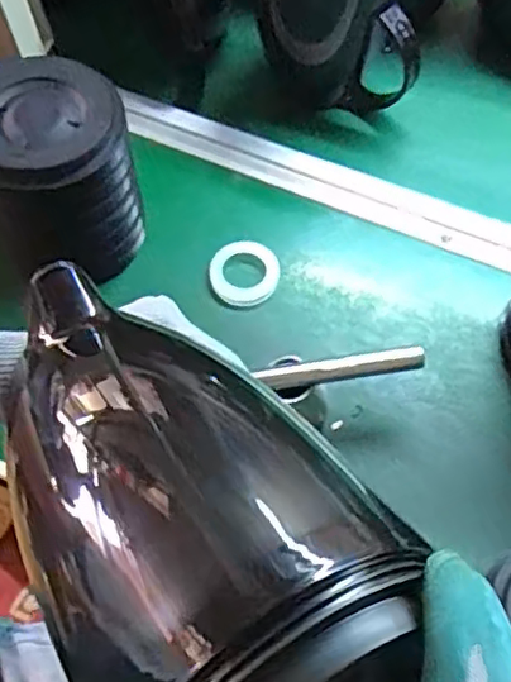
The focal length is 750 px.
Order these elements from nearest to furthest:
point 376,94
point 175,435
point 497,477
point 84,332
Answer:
point 84,332 → point 175,435 → point 497,477 → point 376,94

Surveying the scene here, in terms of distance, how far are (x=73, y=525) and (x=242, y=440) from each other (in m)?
0.10

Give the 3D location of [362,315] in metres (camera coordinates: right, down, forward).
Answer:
(0.090, -0.021, 0.633)

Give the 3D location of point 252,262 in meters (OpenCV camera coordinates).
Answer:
(-0.003, -0.066, 0.645)

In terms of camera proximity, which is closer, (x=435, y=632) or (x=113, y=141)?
(x=435, y=632)

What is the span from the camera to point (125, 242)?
63.7 cm

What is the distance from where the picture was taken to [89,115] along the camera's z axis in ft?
1.81

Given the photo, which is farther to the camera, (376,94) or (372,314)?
(376,94)

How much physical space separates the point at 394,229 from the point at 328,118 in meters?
0.14

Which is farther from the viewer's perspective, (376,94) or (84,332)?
(376,94)

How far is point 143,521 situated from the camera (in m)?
0.39

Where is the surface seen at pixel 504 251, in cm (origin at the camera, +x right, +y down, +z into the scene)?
(21.8, -7.9, 66.3)

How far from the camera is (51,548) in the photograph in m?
0.39

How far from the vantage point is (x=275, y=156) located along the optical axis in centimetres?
69.5

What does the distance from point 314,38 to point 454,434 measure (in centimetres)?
37.4

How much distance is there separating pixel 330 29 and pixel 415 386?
0.32 meters

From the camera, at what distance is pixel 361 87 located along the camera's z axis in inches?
28.53

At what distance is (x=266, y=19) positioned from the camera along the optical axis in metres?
0.72

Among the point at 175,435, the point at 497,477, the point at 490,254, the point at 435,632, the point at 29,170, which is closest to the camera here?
the point at 435,632

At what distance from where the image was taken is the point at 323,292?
2.116 ft

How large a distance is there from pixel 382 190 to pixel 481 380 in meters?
0.19

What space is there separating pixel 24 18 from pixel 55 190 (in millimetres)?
408

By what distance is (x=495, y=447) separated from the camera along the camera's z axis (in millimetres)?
599
